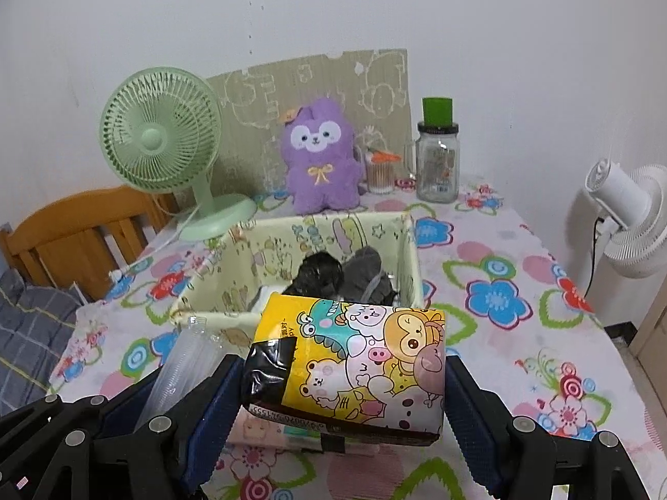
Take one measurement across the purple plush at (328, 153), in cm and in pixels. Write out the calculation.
Actual span ~ 12.7 cm
Edge pixels: (284, 161), (353, 150)
Span in the image = sqrt((353 - 284)**2 + (161 - 150)**2) = 70 px
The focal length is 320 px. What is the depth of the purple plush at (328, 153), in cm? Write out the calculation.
Depth = focal length * actual span / span in the image = 320 * 12.7 / 70 = 58.1 cm
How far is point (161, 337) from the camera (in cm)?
34.9
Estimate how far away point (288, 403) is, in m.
0.10
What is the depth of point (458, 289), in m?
0.36
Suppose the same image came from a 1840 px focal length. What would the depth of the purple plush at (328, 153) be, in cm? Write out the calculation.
Depth = focal length * actual span / span in the image = 1840 * 12.7 / 70 = 333.8 cm
